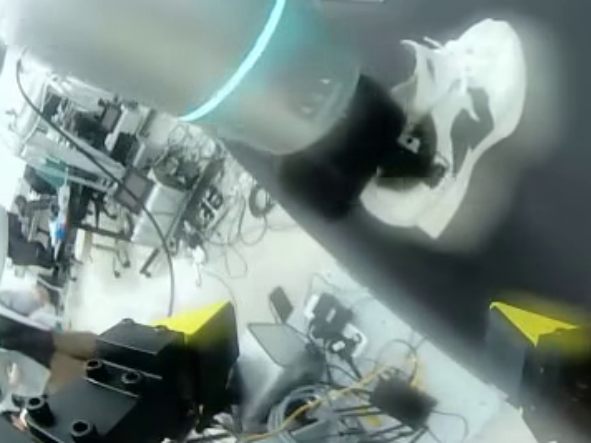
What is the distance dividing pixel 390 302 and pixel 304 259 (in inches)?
43.29

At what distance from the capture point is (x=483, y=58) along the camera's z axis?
31.1 cm

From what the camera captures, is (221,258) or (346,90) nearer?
(346,90)

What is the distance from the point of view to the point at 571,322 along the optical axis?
0.258m

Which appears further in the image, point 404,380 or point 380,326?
point 380,326

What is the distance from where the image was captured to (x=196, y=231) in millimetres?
2074

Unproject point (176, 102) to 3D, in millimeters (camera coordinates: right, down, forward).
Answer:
(-57, -53, 149)

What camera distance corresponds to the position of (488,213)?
0.344 meters

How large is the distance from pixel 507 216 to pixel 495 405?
798mm

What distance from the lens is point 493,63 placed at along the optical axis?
0.308 metres

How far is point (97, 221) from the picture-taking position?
339.9 cm

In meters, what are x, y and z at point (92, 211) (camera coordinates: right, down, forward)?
(-2.381, -0.045, 3.586)

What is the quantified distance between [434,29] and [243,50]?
43.3cm

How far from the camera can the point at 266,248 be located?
1672mm

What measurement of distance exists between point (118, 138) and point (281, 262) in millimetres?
1683

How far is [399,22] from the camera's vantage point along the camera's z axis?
0.483 meters

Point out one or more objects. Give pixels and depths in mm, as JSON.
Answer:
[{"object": "shoe", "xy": [464, 110], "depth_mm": 307}]

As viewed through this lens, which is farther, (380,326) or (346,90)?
(380,326)
